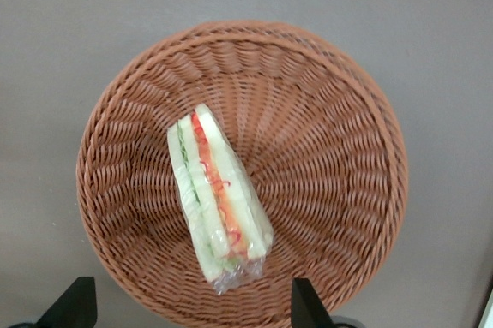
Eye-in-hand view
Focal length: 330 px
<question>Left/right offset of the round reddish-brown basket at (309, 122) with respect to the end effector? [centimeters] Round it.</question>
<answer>10 to the right</answer>
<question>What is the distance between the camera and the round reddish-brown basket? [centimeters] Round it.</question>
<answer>31</answer>
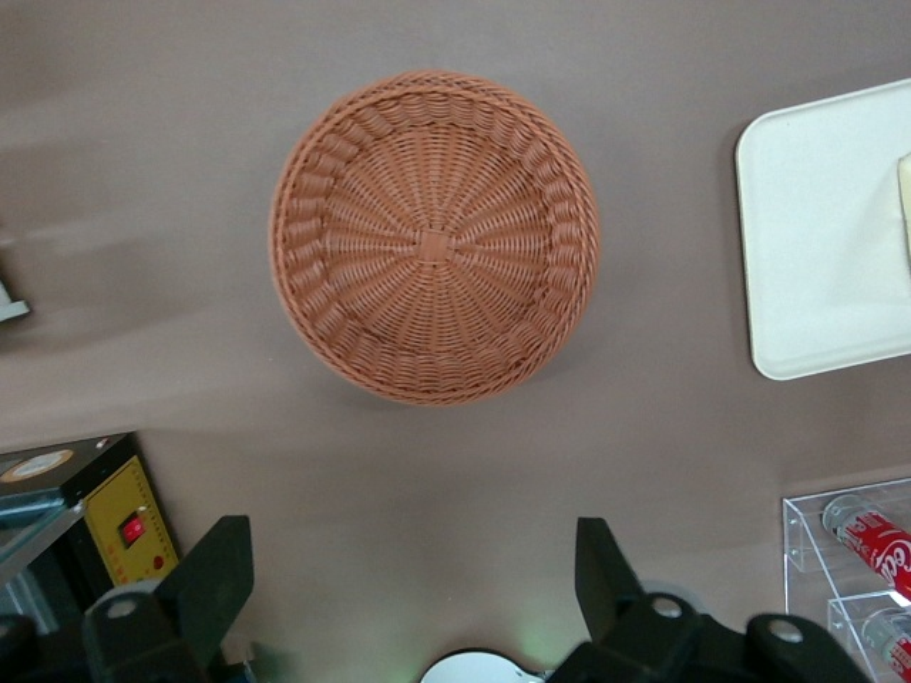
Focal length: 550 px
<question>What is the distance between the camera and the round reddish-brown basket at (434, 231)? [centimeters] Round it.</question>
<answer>52</answer>
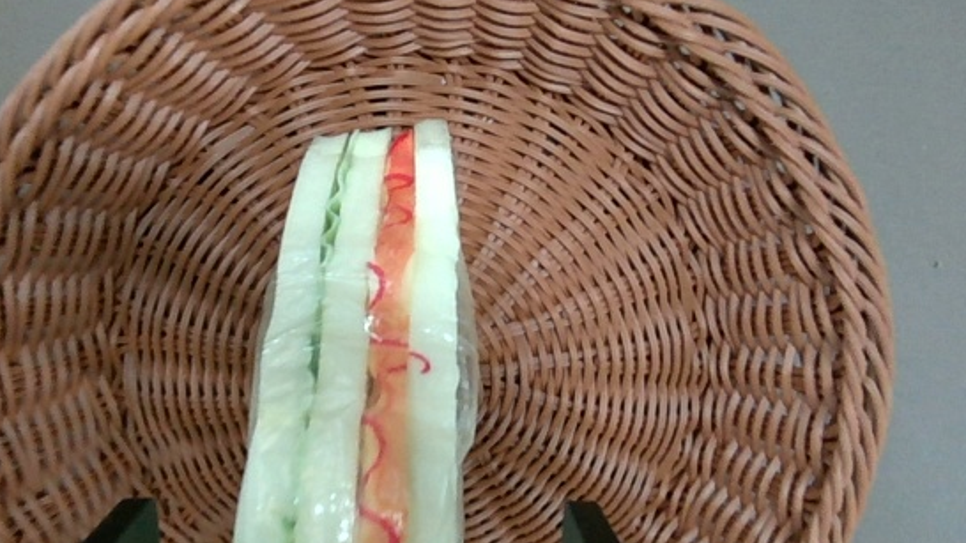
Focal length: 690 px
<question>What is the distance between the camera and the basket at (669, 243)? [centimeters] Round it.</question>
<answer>24</answer>
